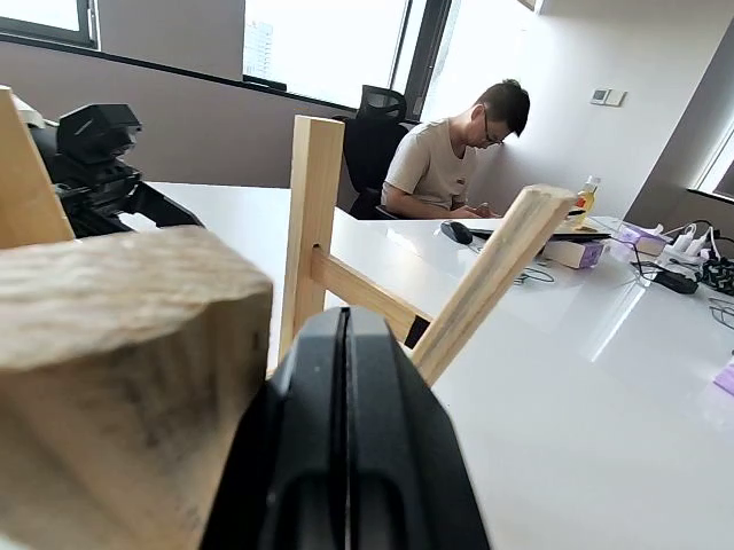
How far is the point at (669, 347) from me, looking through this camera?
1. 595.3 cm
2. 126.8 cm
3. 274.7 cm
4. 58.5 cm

4

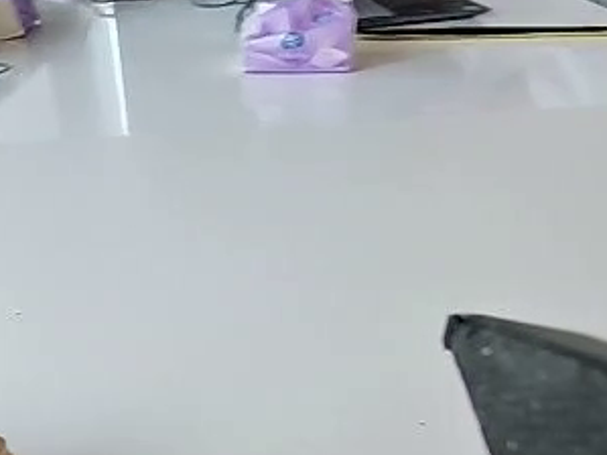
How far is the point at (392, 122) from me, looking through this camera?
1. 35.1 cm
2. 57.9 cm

2

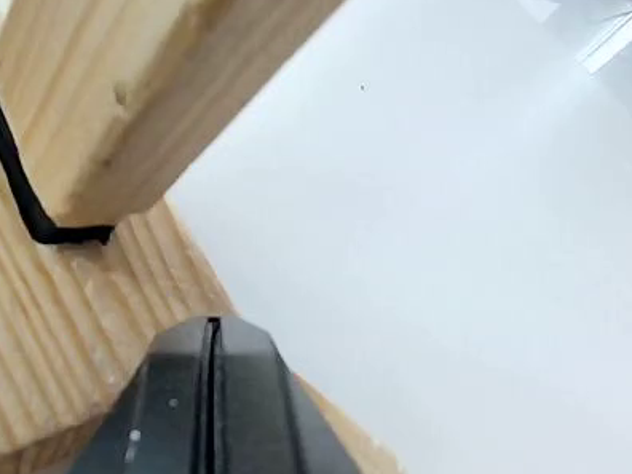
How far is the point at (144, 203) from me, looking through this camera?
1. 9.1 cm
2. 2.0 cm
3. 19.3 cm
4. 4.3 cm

1

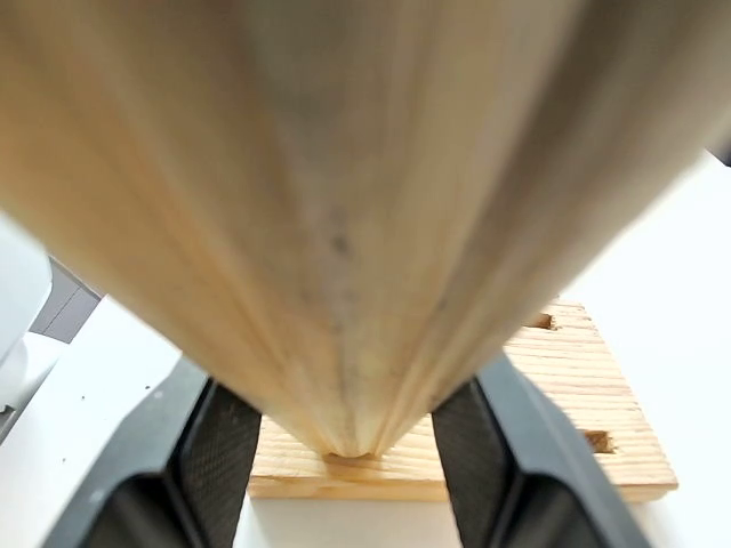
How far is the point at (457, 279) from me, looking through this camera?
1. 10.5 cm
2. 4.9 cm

2

